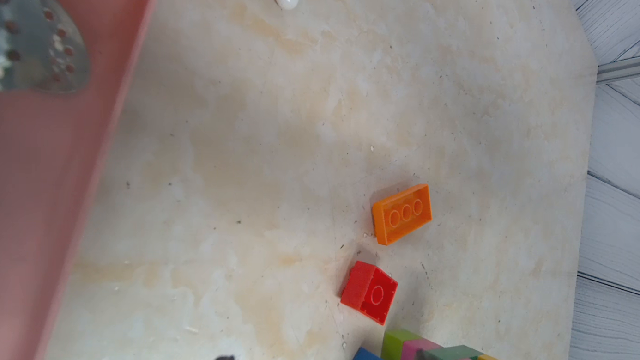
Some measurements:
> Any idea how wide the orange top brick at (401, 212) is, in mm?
roughly 33 mm
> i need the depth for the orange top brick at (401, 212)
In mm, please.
250 mm, roughly.
